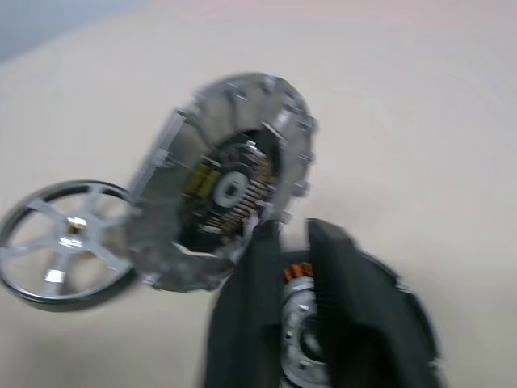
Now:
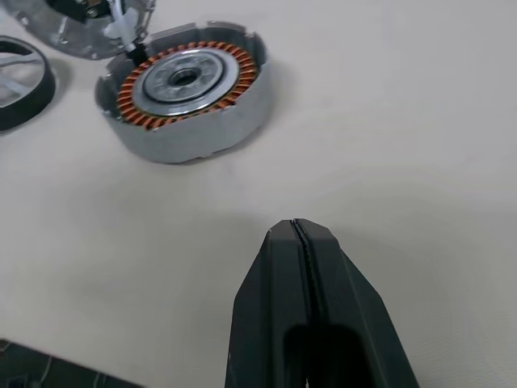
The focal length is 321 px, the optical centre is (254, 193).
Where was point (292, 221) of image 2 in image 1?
on the gripper
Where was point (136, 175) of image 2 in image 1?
out of view
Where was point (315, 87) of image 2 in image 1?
[495, 376]
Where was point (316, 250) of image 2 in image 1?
on the gripper
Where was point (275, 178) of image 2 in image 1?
out of view
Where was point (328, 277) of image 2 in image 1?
on the gripper
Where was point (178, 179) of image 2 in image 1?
out of view
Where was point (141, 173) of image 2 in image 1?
out of view
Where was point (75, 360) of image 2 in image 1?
out of view
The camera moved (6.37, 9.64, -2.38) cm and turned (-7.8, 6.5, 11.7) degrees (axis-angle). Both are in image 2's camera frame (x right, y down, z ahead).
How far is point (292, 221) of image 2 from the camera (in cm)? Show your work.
Same point in image 1: it moves with the camera, so can't triangulate
Depth by eye ≈ 9.7 cm
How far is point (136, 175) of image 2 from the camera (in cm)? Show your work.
Same point in image 1: out of view, so can't triangulate
Depth by eye ≈ 16.7 cm
